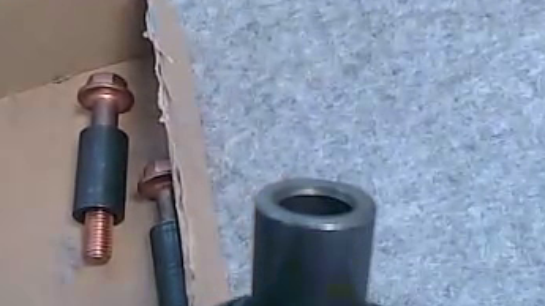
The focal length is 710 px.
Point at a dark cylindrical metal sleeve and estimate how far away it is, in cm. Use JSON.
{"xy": [100, 175], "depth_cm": 25.6}
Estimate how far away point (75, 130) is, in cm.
28.8
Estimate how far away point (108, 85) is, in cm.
27.1
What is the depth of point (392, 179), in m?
0.255
